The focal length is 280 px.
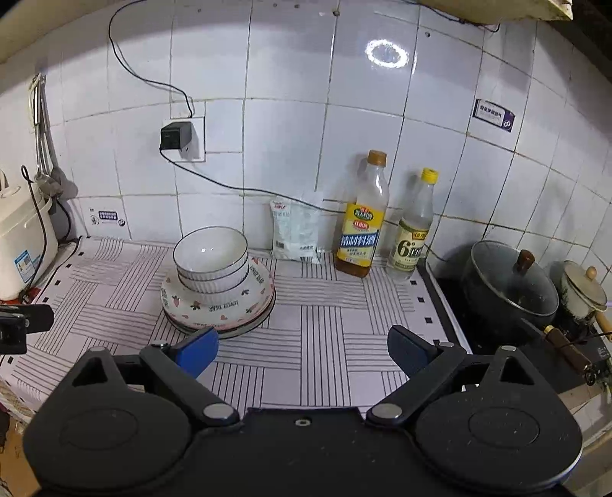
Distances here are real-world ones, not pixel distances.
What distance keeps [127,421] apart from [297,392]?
37.0 cm

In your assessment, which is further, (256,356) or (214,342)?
(256,356)

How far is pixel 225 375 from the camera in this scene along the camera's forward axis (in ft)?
1.281

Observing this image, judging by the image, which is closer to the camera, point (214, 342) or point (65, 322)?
point (214, 342)

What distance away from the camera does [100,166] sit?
0.506 m

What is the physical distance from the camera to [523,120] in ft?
1.436

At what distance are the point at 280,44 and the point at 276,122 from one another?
6.03 inches

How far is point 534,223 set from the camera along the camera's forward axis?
0.616m

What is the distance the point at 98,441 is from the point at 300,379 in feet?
1.274

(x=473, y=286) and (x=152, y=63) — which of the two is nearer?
(x=152, y=63)

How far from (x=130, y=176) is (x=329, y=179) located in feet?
1.453

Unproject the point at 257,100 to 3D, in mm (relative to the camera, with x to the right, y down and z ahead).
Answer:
(-81, -302, 452)

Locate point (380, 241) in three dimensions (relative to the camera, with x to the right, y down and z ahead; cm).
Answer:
(18.4, -5.7, 65.1)

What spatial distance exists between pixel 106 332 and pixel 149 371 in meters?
0.461

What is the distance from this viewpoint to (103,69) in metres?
0.367

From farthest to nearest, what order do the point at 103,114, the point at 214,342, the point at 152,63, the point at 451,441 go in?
the point at 103,114
the point at 152,63
the point at 214,342
the point at 451,441

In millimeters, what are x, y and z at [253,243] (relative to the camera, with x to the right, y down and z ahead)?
(-111, -50, 653)

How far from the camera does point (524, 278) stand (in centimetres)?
47.4

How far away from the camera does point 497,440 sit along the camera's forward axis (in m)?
0.039

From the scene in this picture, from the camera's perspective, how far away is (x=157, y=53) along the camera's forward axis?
1.212 ft

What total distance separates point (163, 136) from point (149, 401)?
19.14 inches

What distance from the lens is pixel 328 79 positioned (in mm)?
427

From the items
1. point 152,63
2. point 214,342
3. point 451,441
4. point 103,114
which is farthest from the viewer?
point 103,114
